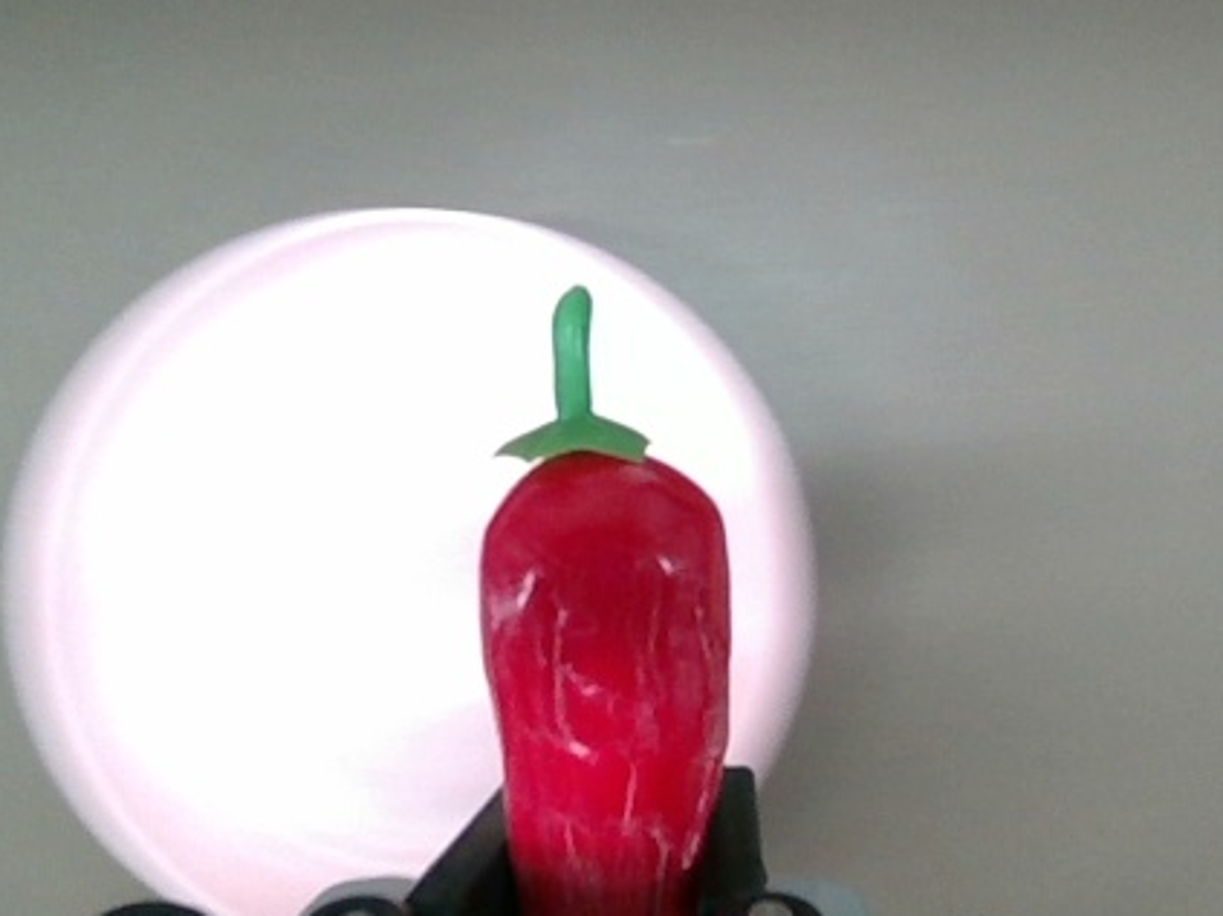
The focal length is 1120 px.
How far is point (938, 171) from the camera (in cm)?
32.5
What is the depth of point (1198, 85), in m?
0.329
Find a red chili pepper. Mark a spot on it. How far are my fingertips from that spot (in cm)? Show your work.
Where the fingertips would meet: pixel (618, 831), depth ≈ 16.4 cm
Red chili pepper: pixel (605, 567), depth ≈ 13.0 cm
Ahead = object depth - fingertip depth = 13.0 - 16.4 = -3.4 cm
Right of the fingertips ≈ 0.1 cm
Down from the fingertips ≈ -4.4 cm
Total distance = √(ahead² + right² + down²) = √((-3.4)² + 0.1² + (-4.4)²) = 5.6 cm
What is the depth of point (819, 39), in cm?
32.4
